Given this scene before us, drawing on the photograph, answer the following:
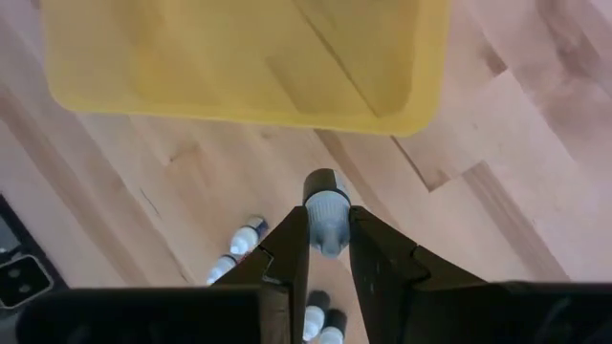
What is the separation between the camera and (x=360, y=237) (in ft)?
0.296

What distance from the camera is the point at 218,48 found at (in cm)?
24.9

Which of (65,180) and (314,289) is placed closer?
(314,289)

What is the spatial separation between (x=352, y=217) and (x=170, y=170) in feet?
0.737

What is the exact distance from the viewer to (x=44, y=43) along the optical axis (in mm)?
288

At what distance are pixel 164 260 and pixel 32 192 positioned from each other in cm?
16.6

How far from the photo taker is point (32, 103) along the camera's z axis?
30.3cm

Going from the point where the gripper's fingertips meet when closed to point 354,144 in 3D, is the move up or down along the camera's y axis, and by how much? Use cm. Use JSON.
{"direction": "up", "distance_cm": 3.8}

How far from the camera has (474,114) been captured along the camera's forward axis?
0.703 ft

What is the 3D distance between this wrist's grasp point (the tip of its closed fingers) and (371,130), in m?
0.138

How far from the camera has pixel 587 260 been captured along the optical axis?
0.213m

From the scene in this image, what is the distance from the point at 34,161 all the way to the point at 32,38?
0.119 m

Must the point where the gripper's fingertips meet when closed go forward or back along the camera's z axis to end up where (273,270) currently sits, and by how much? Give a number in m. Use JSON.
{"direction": "back", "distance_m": 0.046}

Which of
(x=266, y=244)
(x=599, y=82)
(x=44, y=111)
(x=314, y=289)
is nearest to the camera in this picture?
(x=266, y=244)

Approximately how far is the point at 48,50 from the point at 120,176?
0.444 feet

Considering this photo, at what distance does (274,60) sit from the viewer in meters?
0.240

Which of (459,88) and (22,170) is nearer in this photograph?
(459,88)

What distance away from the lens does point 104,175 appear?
0.973ft

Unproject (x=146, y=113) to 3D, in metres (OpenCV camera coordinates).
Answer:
(-0.140, -0.051, 0.275)

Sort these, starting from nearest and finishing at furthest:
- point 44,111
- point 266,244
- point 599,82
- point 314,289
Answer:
point 266,244, point 599,82, point 314,289, point 44,111

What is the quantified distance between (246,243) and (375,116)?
13.4 cm

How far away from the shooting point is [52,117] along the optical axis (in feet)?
0.985

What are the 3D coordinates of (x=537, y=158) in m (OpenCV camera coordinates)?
(0.159, -0.008, 0.209)

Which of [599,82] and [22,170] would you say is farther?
[22,170]

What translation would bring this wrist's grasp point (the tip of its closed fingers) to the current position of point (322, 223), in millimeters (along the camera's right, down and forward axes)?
(-4, -1, -7)

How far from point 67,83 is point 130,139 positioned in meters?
0.083

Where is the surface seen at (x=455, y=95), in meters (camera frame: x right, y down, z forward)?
(0.106, -0.052, 0.215)
